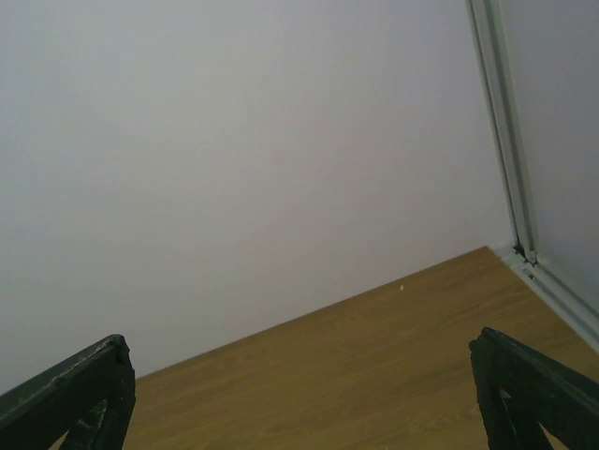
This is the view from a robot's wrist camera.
### Please compute the straight-line distance between the spot at pixel <169, 81> and the spot at pixel <376, 143>. Use millimeters.
330 millimetres.

### From the camera's point of view, is the spot at pixel <376, 143> more than 260 millimetres away? Answer yes or no.
Yes.

### The spot at pixel <169, 81> vs the spot at pixel <446, 187>: is the first one nearer the camera? Answer yes or no.
Yes.

### Let me know the depth of the spot at pixel <429, 307>. Use millimeters.
608 millimetres.

